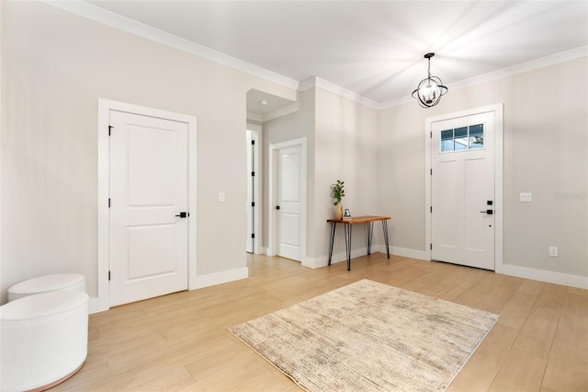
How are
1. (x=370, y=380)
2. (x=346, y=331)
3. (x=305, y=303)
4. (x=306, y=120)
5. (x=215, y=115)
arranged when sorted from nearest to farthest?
(x=370, y=380), (x=346, y=331), (x=305, y=303), (x=215, y=115), (x=306, y=120)

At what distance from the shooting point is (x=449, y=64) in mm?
3965

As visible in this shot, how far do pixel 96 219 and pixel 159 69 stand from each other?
5.93ft

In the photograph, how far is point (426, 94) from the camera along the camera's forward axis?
359cm

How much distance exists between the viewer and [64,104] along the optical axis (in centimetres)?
263

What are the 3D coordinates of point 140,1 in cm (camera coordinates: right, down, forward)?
(-148, -187, 266)

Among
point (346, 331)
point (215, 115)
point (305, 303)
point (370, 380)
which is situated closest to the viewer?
point (370, 380)

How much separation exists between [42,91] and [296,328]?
315 centimetres

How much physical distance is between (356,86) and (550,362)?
4.23 m

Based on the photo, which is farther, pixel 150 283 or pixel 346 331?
pixel 150 283

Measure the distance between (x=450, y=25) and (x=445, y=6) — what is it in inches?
14.0

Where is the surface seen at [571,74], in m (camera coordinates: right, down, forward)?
(3.65, -1.59, 3.62)

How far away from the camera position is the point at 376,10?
2783mm

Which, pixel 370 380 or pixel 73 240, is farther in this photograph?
pixel 73 240

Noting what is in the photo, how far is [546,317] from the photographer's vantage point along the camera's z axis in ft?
8.77

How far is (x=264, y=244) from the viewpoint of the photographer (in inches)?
219

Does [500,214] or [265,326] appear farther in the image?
[500,214]

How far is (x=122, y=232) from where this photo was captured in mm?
2961

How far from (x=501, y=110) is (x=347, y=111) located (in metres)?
2.34

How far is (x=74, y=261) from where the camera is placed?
106 inches

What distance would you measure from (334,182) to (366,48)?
2126 mm

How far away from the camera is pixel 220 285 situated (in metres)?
3.63

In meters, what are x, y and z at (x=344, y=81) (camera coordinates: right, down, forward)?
(0.83, -1.89, 4.56)
